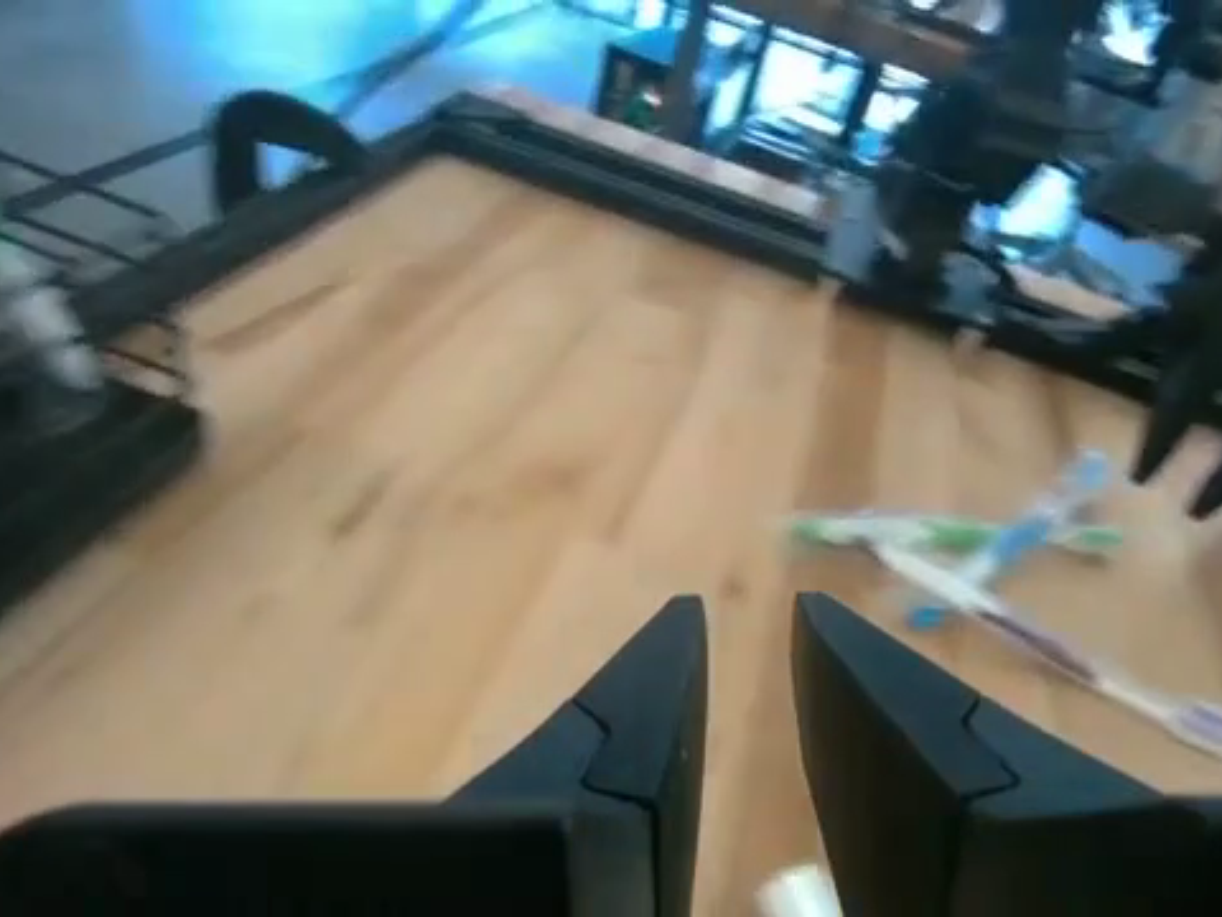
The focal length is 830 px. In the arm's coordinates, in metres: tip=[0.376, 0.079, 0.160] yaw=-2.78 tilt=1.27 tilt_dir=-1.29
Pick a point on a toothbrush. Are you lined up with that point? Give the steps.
Toothbrush: pixel (1210, 727)
Going straight down, the gripper lands: below the image
Error right in the image ≈ 0.273 m
Error up in the image ≈ 0.142 m
Image right, in the arm's axes = (cos(yaw), sin(yaw)) = (cos(-2.78), sin(-2.78)) = (-0.935, -0.354)
Image up, in the arm's axes = (-sin(yaw), cos(yaw)) = (0.354, -0.935)
Move = error right × image right + error up × image up = 0.273 × (-0.935, -0.354) + 0.142 × (0.354, -0.935) = (-0.205, -0.229) m
Target = tip + move = (0.376, 0.079) + (-0.205, -0.229) = (0.171, -0.150) m
Distance to move = √((-0.205)² + (-0.229)²) = 0.307 m
Lined up (within 0.02 m)? 0.307 ≥ 0.02, so no
